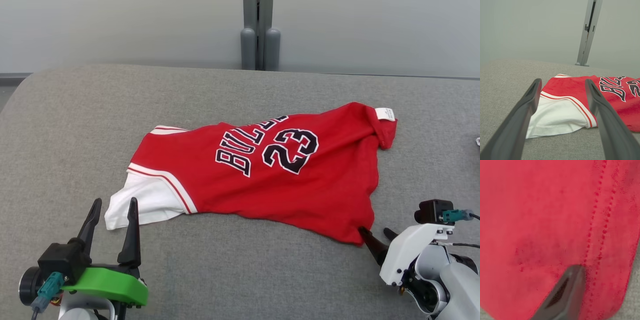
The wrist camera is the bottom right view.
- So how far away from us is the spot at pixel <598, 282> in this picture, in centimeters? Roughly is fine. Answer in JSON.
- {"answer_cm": 11}
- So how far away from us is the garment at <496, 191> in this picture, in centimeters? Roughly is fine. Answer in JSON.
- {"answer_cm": 13}
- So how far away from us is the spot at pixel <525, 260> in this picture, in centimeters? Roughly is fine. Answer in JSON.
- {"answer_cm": 12}
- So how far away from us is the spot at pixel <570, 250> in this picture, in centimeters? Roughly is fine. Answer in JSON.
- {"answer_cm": 11}
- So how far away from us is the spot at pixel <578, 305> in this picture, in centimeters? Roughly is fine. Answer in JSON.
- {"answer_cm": 10}
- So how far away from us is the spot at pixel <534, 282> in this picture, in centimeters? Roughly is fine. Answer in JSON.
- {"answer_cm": 12}
